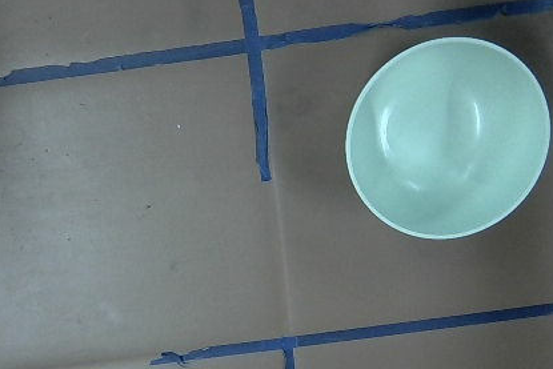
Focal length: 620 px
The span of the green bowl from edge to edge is 13.5 centimeters.
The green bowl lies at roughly 45.4 centimeters from the camera.
